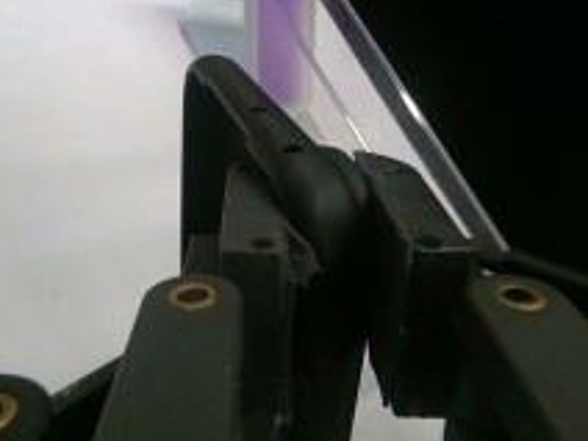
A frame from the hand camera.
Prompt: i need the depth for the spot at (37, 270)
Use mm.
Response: 246 millimeters

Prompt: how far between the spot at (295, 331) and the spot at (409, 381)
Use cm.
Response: 1.8 centimeters

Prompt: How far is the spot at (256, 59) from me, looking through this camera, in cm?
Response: 38.3 centimeters

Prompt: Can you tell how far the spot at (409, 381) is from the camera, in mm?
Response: 85 millimeters

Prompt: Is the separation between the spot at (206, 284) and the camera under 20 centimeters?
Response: yes

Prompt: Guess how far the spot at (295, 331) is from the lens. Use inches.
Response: 3.6 inches

